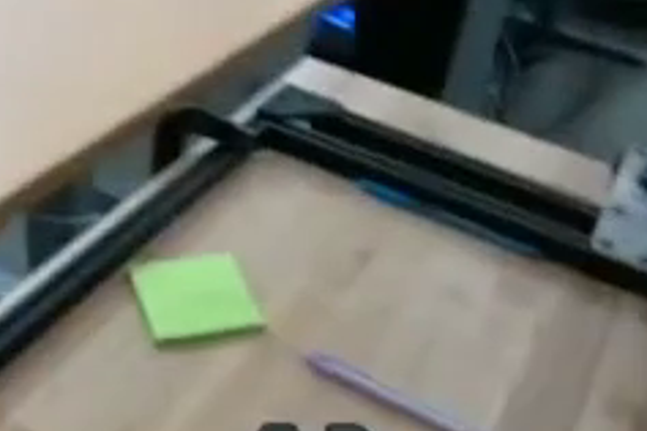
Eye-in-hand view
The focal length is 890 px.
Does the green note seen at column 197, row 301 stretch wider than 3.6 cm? yes
